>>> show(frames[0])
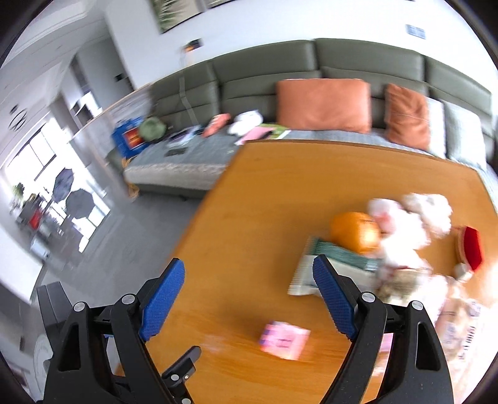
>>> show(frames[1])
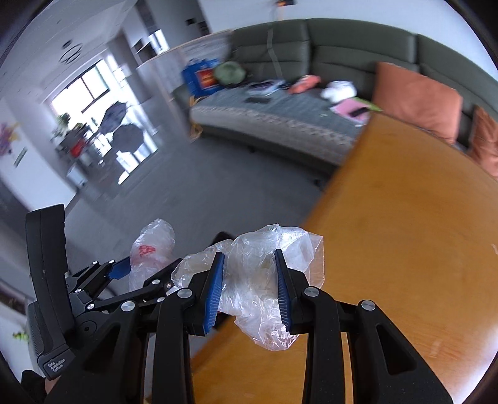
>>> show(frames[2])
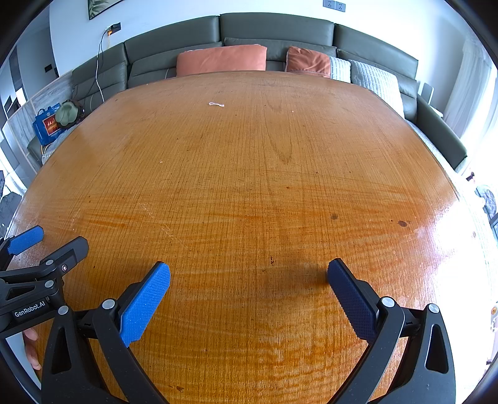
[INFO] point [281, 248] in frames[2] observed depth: 0.119 meters
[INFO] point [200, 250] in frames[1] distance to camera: 1.075 meters
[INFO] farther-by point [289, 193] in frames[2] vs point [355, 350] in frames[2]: 0.069 meters
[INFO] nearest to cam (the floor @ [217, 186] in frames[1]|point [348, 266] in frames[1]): Point [348, 266] in frames[1]
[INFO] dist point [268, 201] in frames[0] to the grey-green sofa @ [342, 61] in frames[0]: 1.155 meters
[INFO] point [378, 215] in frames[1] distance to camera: 0.230 meters
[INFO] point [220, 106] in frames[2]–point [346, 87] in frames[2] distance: 0.335 meters
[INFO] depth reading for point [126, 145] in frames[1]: 2.577 meters
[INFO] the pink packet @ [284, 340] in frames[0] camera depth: 0.169 meters
